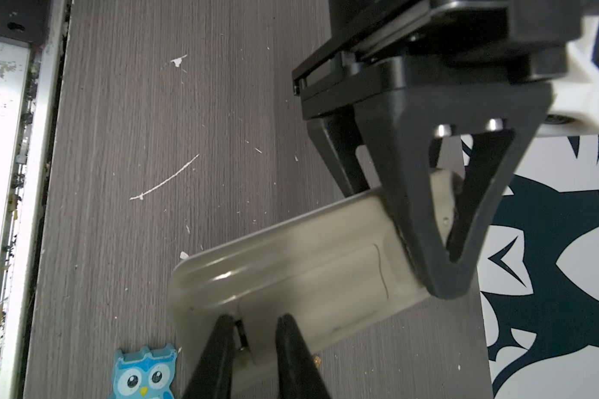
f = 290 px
Question: how much further does the gripper need to advance to be level with the remote control at (310,274)
Answer: 1.3 centimetres.

Question: Determine whether the remote control at (310,274) is positioned to the right of the gripper in the frame. True or false?
Answer: True.

